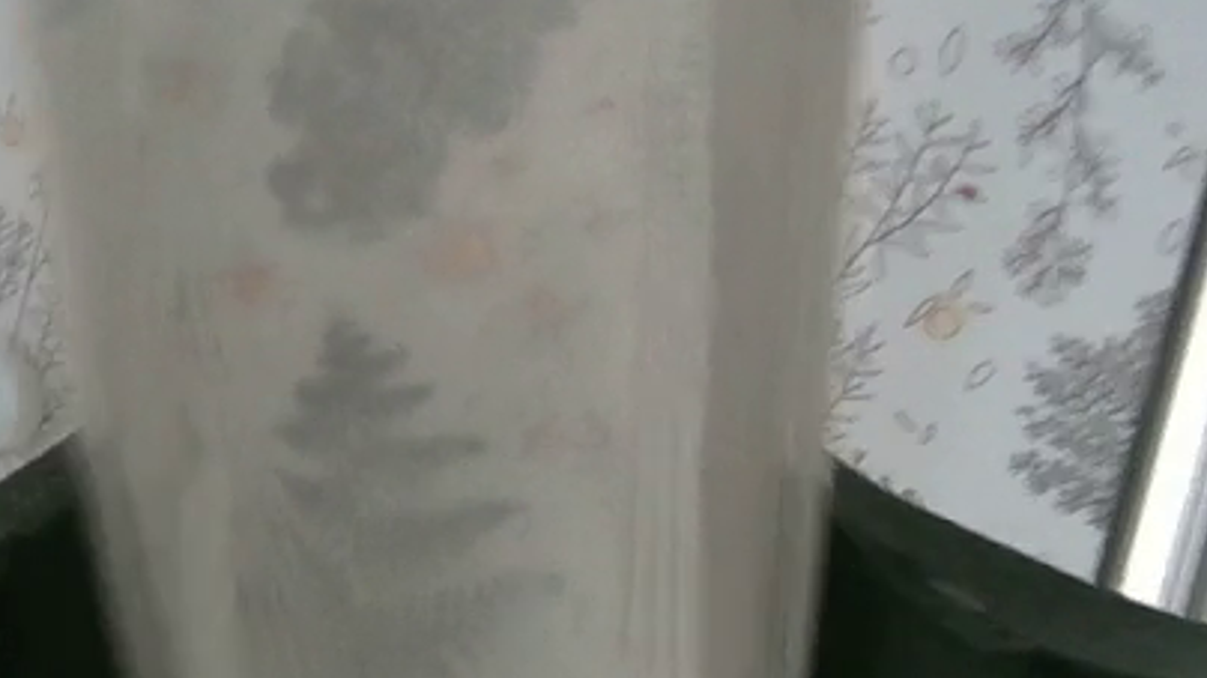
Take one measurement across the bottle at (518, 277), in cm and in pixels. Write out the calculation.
Actual size ≈ 21.1 cm
Endpoints: (61, 277), (829, 277)
Size in pixels = 829 − 61 = 768 px
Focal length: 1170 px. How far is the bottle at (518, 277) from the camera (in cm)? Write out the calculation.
Depth = focal length × actual size ÷ size in pixels = 1170 × 21.1 ÷ 768 = 32.1 cm
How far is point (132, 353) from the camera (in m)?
0.323
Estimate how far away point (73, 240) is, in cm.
34.0
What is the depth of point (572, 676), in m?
0.280
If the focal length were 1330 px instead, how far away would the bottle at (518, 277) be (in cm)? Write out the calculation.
Depth = focal length × actual size ÷ size in pixels = 1330 × 21.1 ÷ 768 = 36.5 cm
